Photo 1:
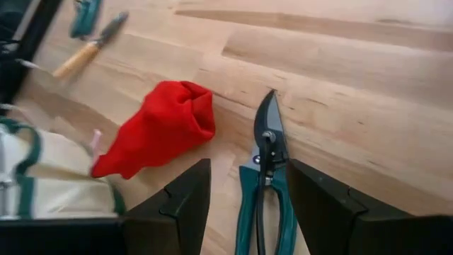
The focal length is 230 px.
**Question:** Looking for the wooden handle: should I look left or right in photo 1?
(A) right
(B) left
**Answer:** B

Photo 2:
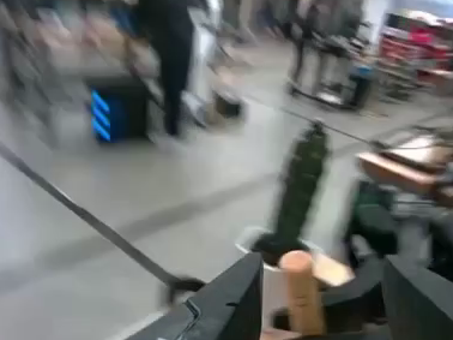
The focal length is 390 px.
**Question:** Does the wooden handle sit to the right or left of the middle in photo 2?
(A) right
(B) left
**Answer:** A

